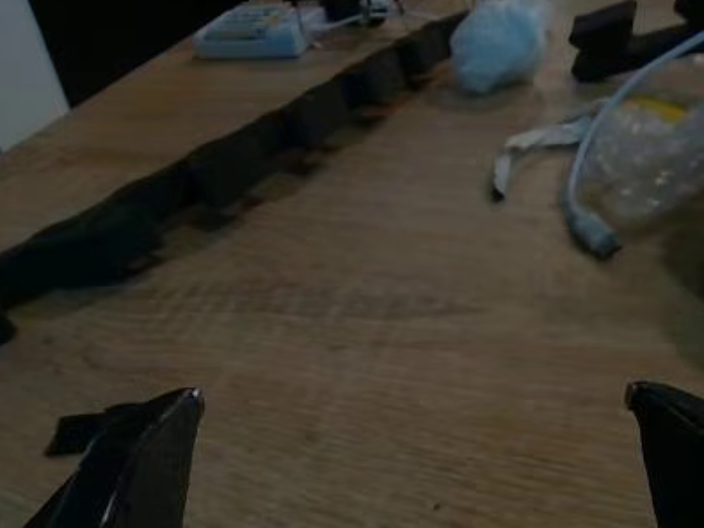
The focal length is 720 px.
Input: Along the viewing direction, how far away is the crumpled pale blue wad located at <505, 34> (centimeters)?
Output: The depth is 39.8 cm.
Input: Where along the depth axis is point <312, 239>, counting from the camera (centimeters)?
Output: It's about 29.1 cm away.
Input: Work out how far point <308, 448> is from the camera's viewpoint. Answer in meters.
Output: About 0.196 m.
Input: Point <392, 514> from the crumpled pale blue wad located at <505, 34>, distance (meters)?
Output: Just about 0.299 m.
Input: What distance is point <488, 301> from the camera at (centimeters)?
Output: 24.0 cm or so.
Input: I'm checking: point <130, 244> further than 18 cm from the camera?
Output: yes
